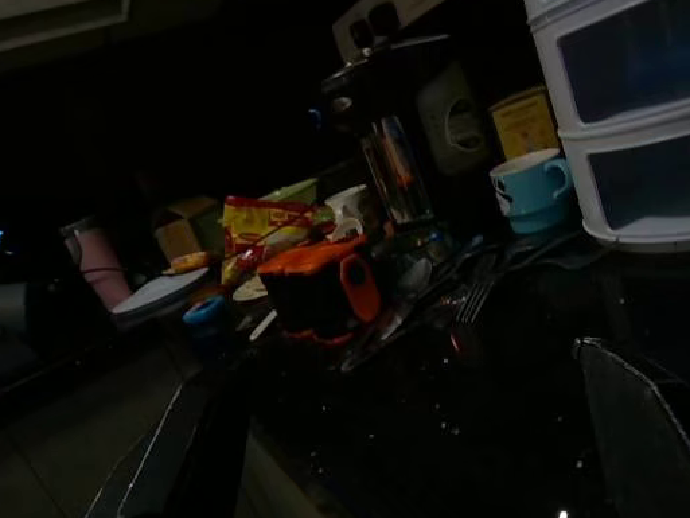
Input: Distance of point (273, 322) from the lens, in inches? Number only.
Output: 28
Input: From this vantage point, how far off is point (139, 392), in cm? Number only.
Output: 100
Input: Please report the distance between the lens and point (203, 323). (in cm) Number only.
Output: 76
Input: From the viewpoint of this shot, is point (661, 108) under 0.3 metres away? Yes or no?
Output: No
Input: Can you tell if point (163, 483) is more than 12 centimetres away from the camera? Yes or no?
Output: No
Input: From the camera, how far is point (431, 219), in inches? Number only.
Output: 29
